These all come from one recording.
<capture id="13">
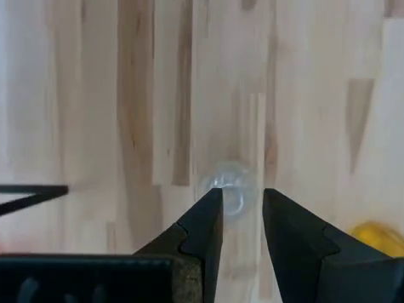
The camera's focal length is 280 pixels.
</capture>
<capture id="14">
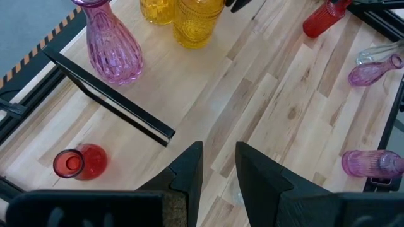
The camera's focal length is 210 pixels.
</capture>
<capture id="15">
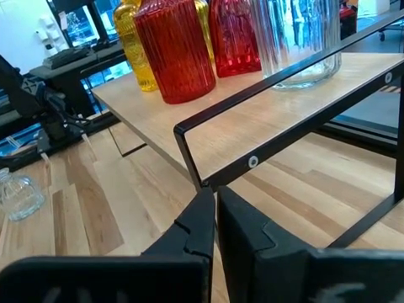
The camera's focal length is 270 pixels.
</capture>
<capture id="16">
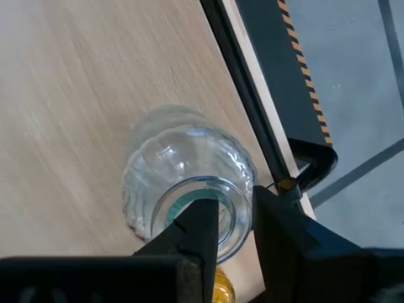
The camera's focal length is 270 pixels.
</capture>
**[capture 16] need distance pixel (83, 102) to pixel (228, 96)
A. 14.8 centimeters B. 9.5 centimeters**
B

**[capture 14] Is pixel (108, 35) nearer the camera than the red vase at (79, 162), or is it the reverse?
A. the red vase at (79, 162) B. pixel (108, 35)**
B

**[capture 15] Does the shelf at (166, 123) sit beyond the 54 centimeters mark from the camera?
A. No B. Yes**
A

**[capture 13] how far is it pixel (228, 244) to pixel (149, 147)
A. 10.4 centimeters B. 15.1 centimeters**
B

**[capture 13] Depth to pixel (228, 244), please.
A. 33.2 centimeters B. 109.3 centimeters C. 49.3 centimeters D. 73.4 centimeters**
A

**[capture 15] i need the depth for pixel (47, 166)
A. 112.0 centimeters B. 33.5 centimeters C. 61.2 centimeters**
C

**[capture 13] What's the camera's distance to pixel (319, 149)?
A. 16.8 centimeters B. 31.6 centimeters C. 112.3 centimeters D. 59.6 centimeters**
B

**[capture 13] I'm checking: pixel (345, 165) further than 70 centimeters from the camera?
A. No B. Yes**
A

